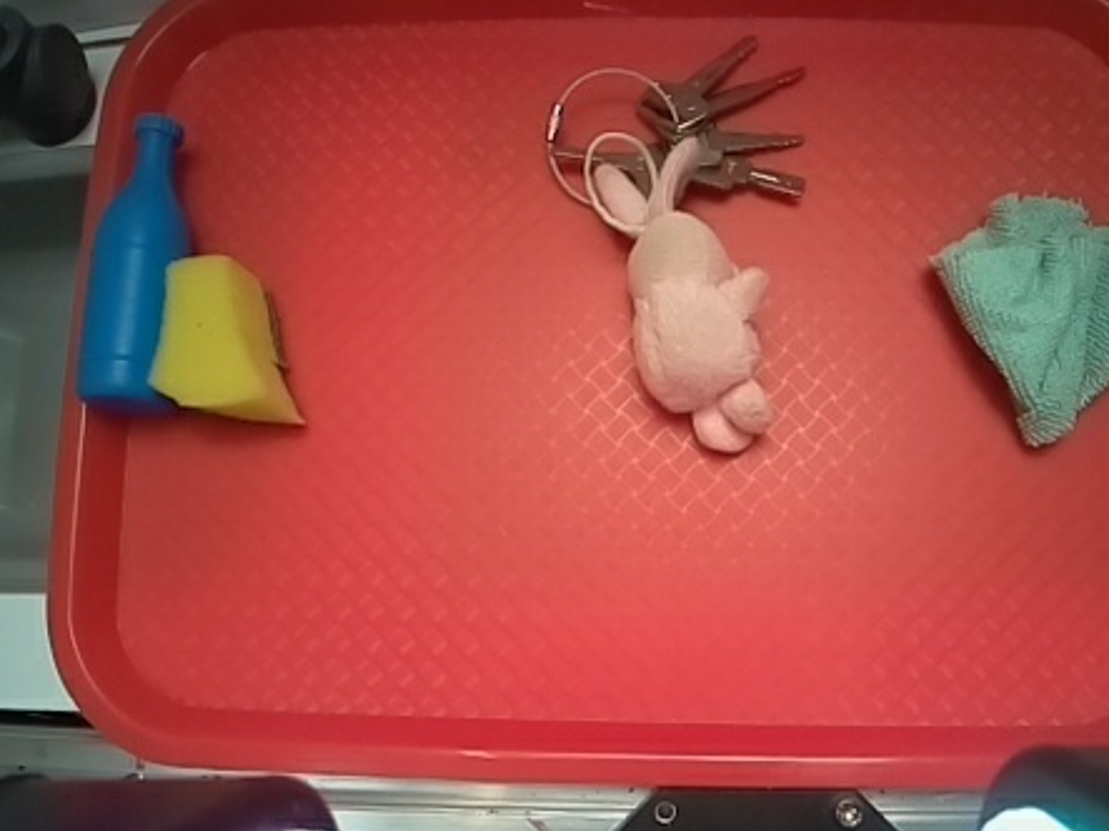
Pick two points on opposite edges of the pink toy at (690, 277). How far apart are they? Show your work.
True size ≈ 10.7 cm
Opposite edges: (661, 169), (737, 451)
Apparent size = √((737 - 661)² + (451 - 169)²) = 292 px
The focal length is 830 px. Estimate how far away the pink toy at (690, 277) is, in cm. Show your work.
Depth = focal length · true size / apparent size = 830 · 10.7 / 292 = 30.4 cm
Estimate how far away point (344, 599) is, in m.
0.293
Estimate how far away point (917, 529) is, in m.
0.294
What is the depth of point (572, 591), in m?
0.293
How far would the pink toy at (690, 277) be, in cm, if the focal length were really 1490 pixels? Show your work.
Depth = focal length · true size / apparent size = 1490 · 10.7 / 292 = 54.6 cm
